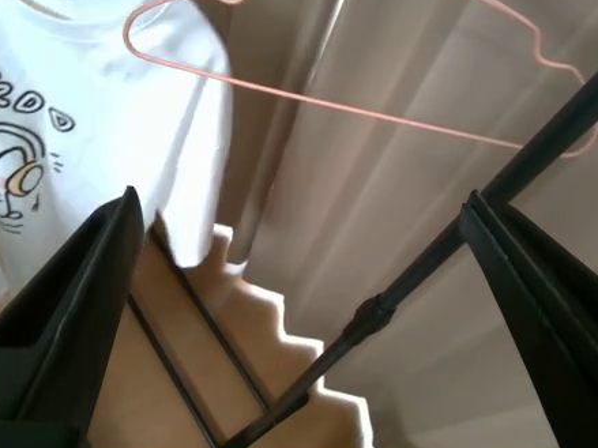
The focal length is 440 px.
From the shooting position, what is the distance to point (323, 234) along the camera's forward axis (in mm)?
1017

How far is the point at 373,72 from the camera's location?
2.409ft

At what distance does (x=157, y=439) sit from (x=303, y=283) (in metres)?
0.54

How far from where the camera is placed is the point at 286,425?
1.20 meters

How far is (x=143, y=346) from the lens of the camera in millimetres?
1210

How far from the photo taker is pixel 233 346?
128.1cm

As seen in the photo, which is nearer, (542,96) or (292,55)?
(542,96)

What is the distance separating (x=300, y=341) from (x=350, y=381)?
19.2 centimetres

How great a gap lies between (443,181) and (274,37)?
457 millimetres

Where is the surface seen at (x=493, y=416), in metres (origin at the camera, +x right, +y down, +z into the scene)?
(0.368, 0.364, 0.855)

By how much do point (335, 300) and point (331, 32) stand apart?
657 millimetres

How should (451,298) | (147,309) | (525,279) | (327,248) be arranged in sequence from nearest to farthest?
1. (525,279)
2. (451,298)
3. (327,248)
4. (147,309)

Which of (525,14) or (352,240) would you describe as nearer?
(525,14)

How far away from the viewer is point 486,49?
57.3cm

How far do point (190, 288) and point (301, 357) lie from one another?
1.295ft

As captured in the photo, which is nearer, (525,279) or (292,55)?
(525,279)

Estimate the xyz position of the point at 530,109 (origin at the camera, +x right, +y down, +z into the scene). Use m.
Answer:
(0.298, -0.148, 0.591)

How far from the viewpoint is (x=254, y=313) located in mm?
1354

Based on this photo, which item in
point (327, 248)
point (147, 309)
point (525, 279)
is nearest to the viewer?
point (525, 279)

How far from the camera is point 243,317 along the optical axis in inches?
52.58

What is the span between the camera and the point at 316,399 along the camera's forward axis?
126.1 centimetres

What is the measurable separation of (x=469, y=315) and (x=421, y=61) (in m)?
0.45

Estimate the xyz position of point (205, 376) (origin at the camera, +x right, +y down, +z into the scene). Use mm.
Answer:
(-260, 423, 1212)
